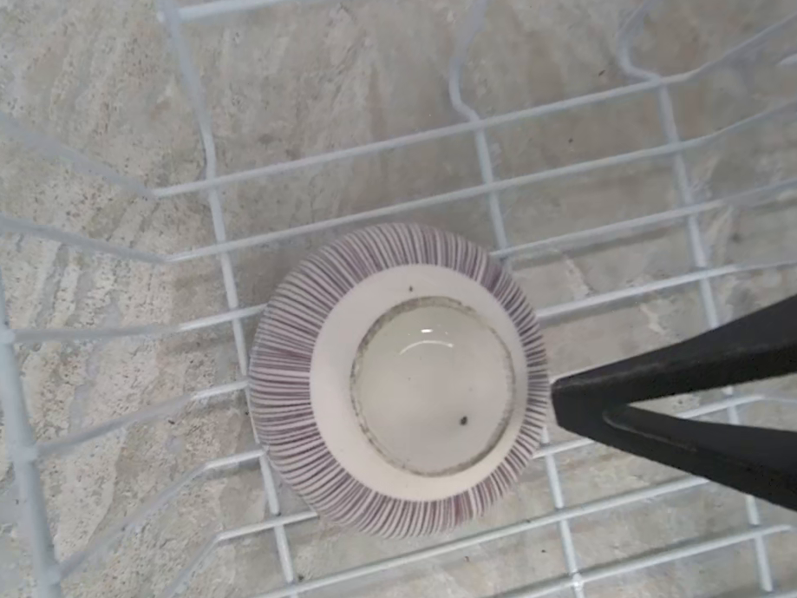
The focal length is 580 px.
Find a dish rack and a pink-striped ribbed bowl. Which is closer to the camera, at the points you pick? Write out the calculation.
Dish rack: pixel (716, 197), depth ≈ 26.9 cm
Pink-striped ribbed bowl: pixel (399, 349), depth ≈ 17.3 cm
Comparison: 17.3 < 26.9
Closer to the camera: pink-striped ribbed bowl
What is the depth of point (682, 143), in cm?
26.8
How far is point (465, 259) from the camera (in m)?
0.20
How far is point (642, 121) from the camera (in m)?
0.27
